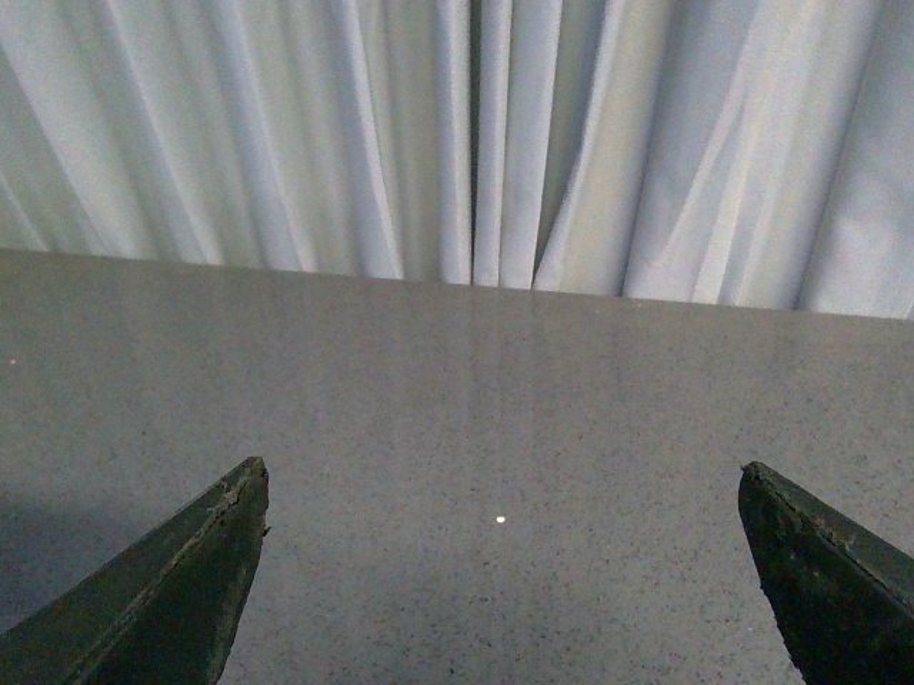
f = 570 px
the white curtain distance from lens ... 52.8 centimetres
